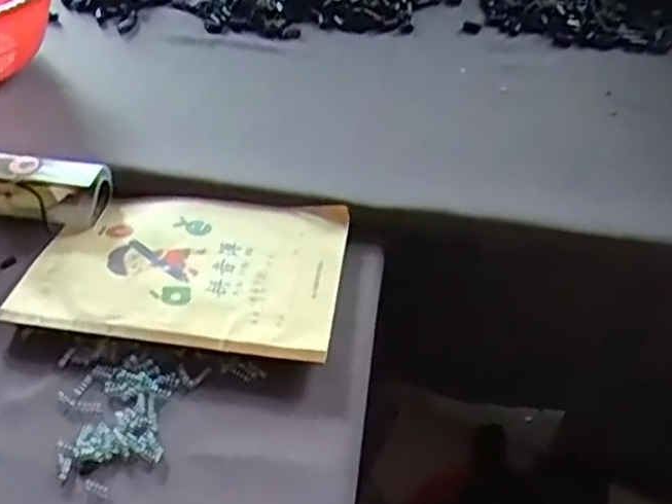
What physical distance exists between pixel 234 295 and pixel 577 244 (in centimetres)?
25.1

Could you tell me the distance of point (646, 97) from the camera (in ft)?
2.33

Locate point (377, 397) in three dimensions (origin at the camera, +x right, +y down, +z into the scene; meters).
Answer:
(0.044, 0.157, 0.779)

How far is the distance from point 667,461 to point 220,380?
20.58 inches

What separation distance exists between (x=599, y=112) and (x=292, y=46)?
0.30 metres

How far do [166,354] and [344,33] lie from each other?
17.69 inches

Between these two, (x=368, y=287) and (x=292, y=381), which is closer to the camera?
(x=292, y=381)

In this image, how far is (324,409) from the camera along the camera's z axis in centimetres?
42.5

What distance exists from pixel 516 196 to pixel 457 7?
225mm

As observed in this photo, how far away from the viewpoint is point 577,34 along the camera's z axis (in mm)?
779

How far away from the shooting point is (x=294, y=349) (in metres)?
0.44

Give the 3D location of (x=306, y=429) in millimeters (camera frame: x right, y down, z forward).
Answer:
(-17, 102, 414)

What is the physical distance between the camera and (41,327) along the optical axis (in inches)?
17.31

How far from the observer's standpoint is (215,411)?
42.0cm

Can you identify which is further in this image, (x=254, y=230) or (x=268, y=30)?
(x=268, y=30)

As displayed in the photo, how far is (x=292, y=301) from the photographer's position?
46.8cm

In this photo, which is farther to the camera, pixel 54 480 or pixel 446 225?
pixel 446 225

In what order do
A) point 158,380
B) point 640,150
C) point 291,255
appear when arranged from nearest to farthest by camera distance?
point 158,380, point 291,255, point 640,150

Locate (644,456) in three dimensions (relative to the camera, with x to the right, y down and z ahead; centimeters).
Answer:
(31.2, 20.7, 74.6)

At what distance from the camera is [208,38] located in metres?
0.74

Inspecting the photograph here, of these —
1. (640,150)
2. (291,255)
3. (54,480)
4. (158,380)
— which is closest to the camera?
(54,480)

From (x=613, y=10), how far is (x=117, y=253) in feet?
2.04

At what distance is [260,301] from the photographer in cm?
46.9
